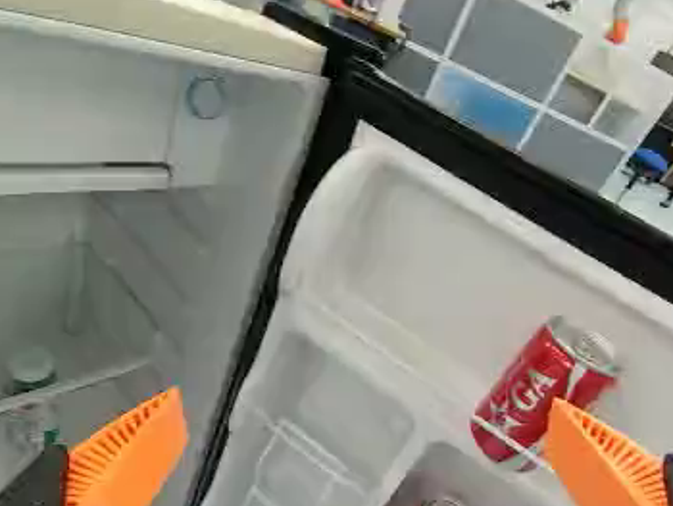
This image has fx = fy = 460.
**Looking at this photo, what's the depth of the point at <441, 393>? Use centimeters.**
I'd say 33.8 centimeters.

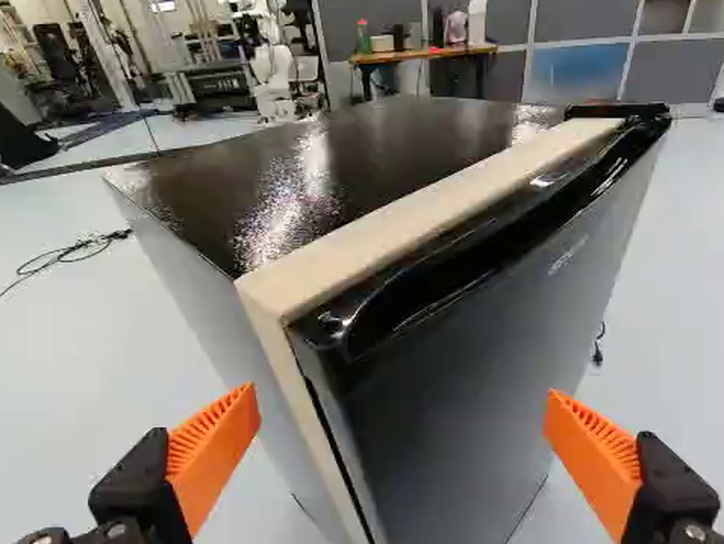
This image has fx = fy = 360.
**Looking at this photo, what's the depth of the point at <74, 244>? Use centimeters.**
I'd say 237.0 centimeters.

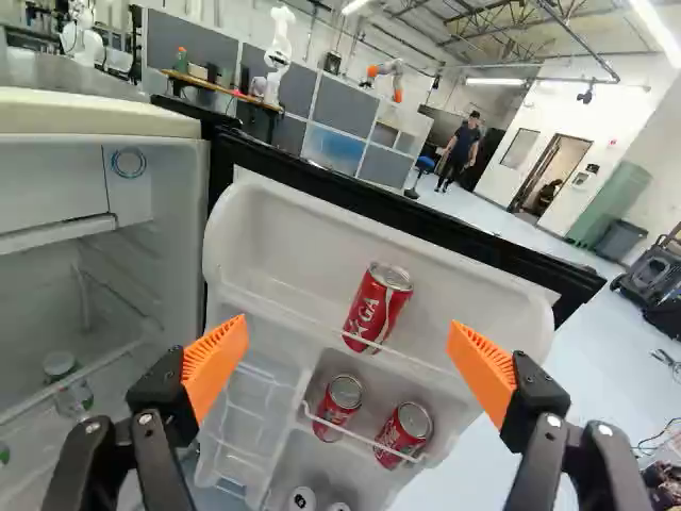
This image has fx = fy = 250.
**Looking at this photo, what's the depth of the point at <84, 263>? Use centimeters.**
I'd say 51.6 centimeters.

